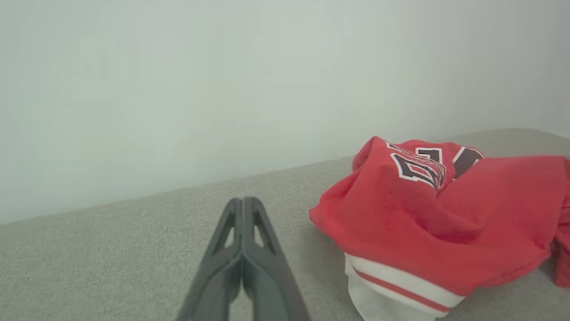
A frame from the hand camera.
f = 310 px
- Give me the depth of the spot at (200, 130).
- 51.8 centimetres
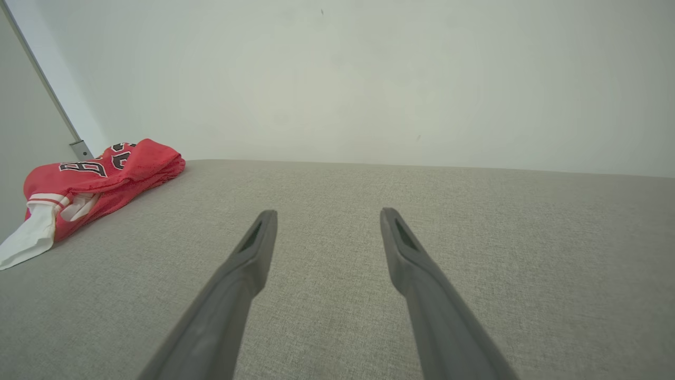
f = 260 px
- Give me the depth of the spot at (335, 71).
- 52.5 centimetres
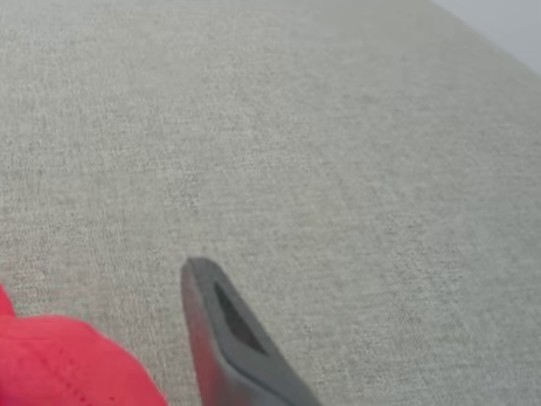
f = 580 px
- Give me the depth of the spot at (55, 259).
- 18.8 centimetres
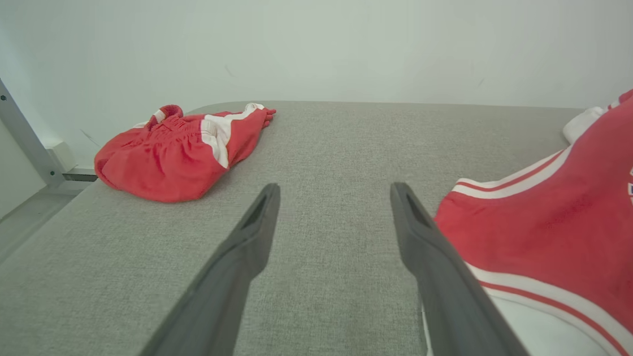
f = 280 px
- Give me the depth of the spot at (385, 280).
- 19.3 centimetres
